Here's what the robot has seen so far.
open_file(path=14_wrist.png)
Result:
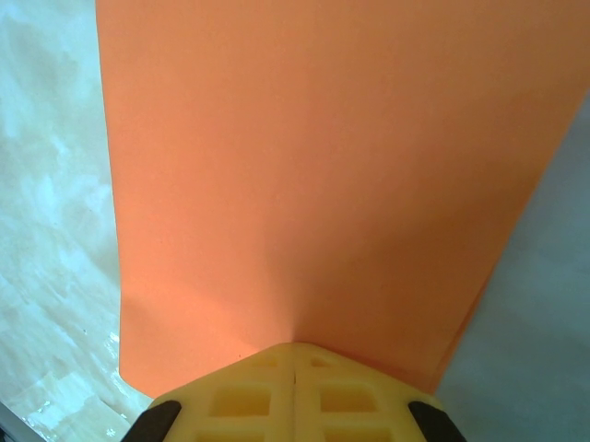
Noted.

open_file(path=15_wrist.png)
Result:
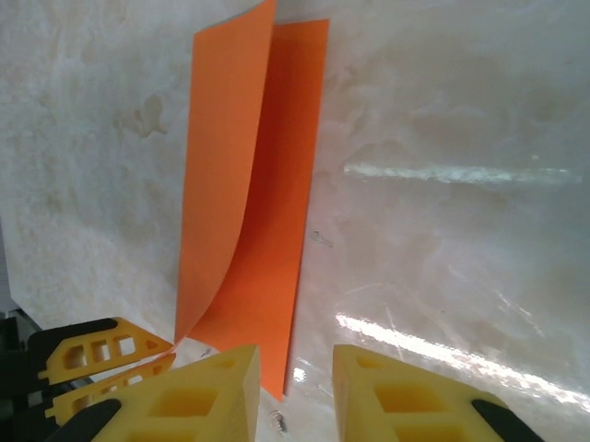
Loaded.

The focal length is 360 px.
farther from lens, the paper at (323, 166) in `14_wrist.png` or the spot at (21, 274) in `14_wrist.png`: the spot at (21, 274) in `14_wrist.png`
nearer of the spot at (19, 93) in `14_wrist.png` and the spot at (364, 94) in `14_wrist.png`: the spot at (364, 94) in `14_wrist.png`
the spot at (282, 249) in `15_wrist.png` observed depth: 18cm
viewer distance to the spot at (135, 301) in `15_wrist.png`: 30cm
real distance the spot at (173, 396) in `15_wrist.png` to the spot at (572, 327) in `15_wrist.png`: 12cm
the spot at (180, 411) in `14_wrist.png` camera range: 6cm
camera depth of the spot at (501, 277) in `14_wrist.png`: 6cm
